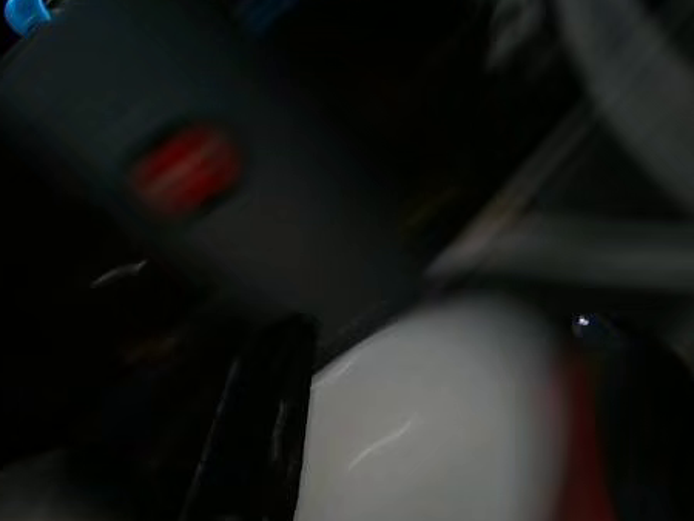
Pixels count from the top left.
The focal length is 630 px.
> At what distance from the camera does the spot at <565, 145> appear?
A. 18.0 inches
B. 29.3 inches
A. 18.0 inches
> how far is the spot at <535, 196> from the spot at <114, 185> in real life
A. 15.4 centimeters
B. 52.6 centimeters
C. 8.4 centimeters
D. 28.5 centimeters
D. 28.5 centimeters
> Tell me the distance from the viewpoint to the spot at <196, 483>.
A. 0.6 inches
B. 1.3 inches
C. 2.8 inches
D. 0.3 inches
C. 2.8 inches
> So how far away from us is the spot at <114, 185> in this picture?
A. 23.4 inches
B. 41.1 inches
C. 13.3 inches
C. 13.3 inches
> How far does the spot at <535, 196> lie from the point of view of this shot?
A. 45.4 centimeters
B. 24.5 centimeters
A. 45.4 centimeters
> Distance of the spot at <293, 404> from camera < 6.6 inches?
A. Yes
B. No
A. Yes
